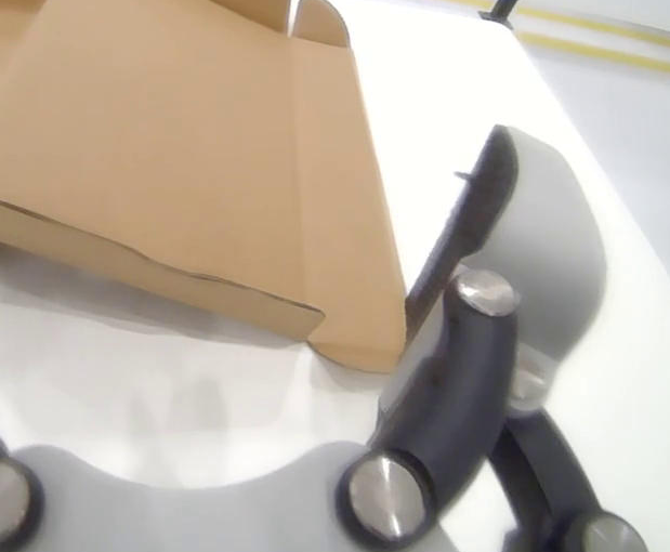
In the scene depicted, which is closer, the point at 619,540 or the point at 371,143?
the point at 619,540

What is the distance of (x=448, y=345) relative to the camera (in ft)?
0.28

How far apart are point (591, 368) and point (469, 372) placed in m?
0.32

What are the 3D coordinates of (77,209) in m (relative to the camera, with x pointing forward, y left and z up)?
(0.243, 0.129, 0.029)

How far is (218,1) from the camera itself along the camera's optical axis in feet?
1.38

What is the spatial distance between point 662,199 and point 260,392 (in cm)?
219.8

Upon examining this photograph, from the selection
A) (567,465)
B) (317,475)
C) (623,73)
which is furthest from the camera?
(623,73)

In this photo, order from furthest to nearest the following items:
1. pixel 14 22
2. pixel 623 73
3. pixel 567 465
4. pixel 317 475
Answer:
1. pixel 623 73
2. pixel 14 22
3. pixel 567 465
4. pixel 317 475

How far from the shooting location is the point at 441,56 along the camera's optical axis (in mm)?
537

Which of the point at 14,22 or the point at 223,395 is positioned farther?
the point at 14,22

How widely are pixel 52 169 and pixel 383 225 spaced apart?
0.726ft

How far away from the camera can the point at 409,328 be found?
337 mm

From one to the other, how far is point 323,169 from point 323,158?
1.1 centimetres

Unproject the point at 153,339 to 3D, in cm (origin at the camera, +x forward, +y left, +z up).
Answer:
(27.9, 9.7, -3.6)

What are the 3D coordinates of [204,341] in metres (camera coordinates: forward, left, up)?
(0.289, 0.072, -0.037)

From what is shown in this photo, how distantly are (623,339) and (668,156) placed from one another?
2250 mm

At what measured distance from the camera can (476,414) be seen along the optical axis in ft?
0.26

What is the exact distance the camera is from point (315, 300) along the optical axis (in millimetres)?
319

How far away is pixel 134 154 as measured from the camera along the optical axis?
0.28 metres

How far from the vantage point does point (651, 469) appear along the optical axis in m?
0.35

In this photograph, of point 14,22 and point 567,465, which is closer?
point 567,465

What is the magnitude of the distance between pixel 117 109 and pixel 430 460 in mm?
282

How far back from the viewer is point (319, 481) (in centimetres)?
6.9
